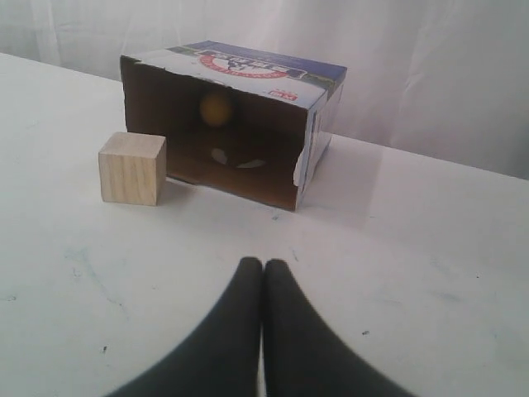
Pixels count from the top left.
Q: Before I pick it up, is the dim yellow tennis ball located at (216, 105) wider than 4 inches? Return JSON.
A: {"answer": false}
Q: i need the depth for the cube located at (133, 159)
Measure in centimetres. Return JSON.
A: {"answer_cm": 43.5}
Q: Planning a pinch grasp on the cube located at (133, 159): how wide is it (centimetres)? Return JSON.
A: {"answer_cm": 7.1}
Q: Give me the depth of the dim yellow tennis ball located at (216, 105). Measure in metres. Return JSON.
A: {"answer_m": 0.636}
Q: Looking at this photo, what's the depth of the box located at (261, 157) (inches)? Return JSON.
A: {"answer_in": 23.4}
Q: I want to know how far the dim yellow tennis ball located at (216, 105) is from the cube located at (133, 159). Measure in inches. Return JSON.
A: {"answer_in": 9.1}
